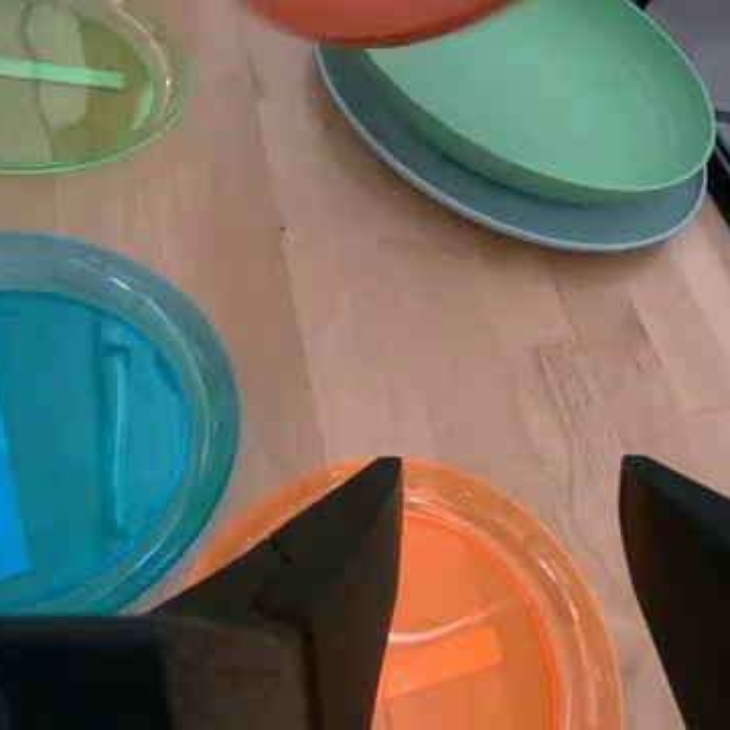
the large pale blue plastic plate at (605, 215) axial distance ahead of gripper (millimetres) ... 278
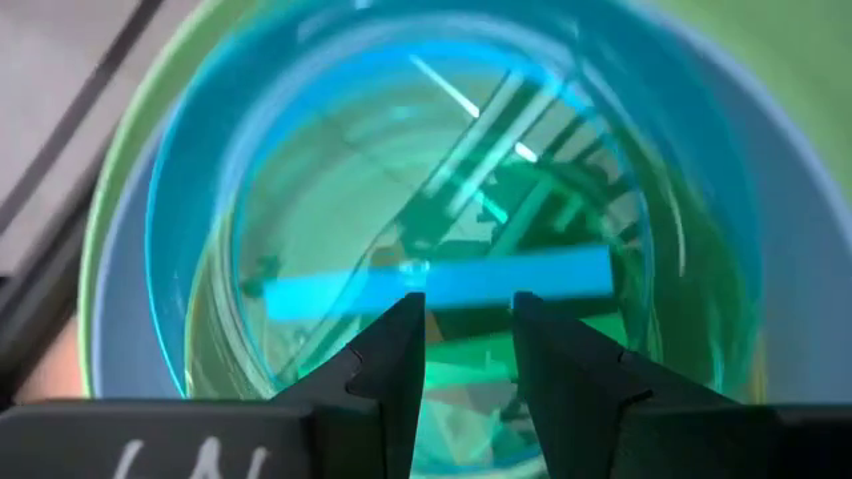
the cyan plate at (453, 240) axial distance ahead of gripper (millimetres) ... 20
